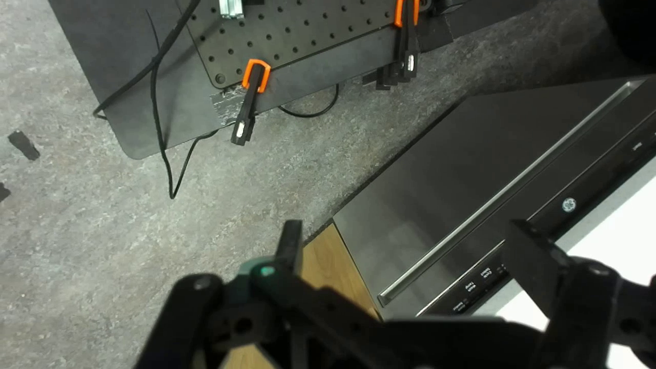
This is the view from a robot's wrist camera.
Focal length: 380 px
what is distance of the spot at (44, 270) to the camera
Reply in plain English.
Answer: It's about 1.220 metres away.
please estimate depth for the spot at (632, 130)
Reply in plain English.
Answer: The depth is 0.511 metres.
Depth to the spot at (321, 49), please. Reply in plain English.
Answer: The camera is 0.497 metres from the spot at (321, 49).
